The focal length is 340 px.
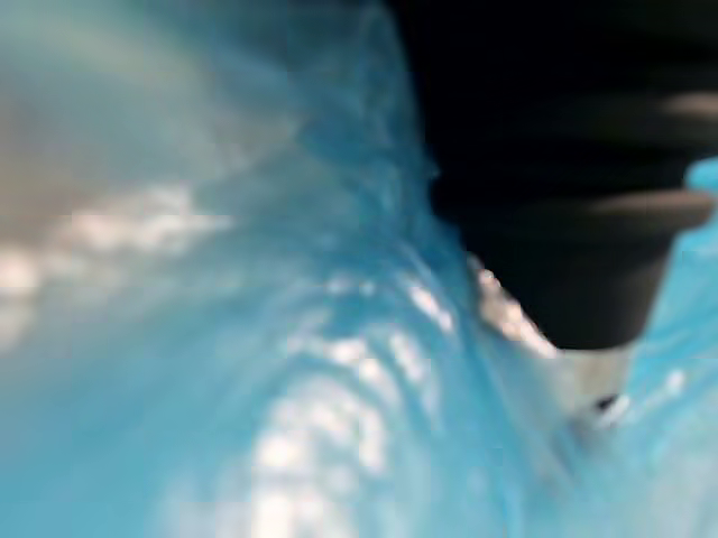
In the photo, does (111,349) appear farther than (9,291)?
No

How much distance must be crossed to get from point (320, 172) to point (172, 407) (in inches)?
2.25

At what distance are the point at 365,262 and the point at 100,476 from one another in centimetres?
6.6

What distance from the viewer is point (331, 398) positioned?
3.18 inches

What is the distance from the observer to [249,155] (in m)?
0.070

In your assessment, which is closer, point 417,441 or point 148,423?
point 148,423

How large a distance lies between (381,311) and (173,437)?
0.203ft

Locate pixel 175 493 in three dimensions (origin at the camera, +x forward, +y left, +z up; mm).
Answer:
(63, 36, -40)

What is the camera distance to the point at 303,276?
0.080m

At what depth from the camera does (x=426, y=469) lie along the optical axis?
13.1 cm

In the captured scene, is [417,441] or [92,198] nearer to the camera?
[92,198]

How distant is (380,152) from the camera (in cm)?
7.5

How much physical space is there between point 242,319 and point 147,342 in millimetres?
18

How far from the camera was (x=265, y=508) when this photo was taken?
0.223ft

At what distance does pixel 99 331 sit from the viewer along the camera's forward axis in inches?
2.54

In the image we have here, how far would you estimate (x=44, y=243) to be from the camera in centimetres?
6.2

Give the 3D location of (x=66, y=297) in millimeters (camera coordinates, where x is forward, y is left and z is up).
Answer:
(63, 56, -3)

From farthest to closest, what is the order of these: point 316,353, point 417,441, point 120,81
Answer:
point 417,441
point 316,353
point 120,81

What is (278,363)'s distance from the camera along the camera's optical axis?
7.7cm

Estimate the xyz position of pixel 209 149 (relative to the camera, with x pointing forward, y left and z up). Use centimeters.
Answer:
(6.8, 3.2, 2.6)

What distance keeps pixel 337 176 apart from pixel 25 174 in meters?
0.109

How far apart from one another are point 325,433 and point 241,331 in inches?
1.20

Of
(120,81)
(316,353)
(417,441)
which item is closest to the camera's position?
(120,81)
